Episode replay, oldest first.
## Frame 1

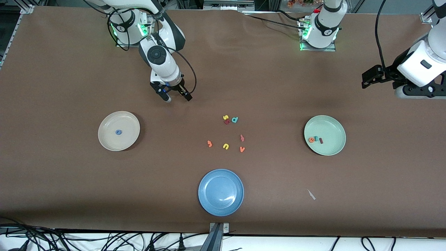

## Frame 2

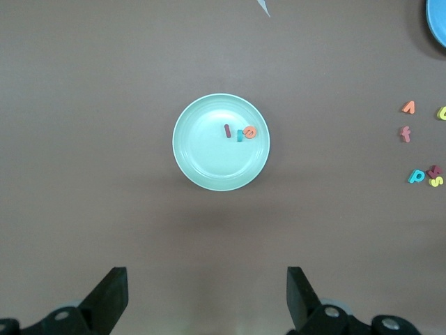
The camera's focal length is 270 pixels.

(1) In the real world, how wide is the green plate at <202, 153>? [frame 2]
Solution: 0.198 m.
